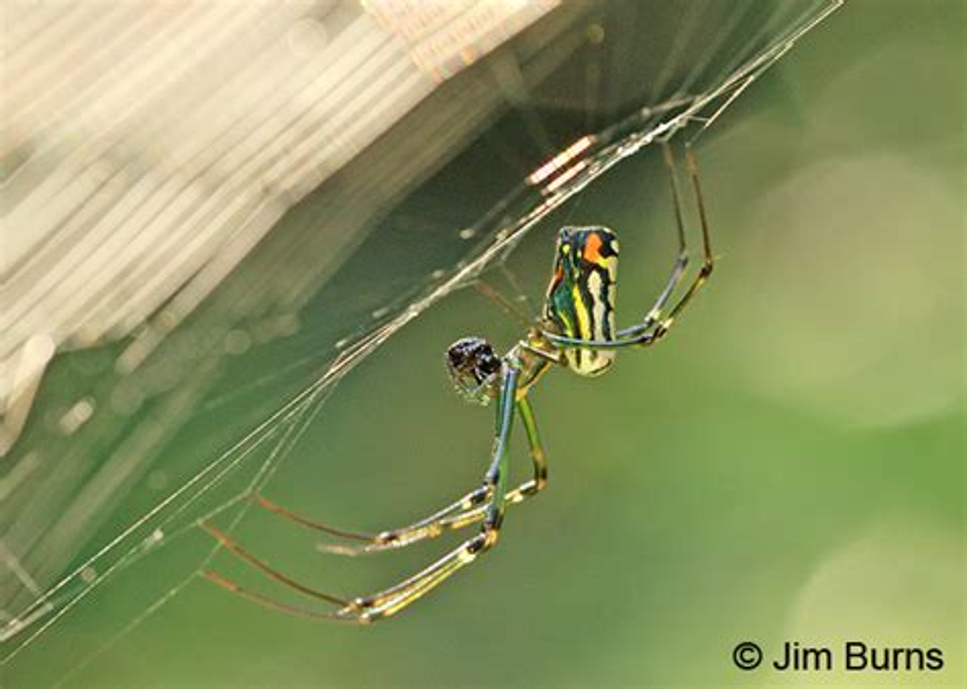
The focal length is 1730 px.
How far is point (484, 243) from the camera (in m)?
0.050
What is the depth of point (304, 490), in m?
0.083
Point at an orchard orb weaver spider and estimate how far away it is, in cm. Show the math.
Position in the image: (509, 388)
Edges: (309, 616), (700, 188)
Span in pixels = √((700 - 309)² + (616 - 188)²) = 580 px
Physical span ≈ 1.9 cm
Distance from the camera = focal length · physical span / span in pixels = 1730 · 1.9 / 580 = 5.7 cm
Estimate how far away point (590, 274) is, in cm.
5.4
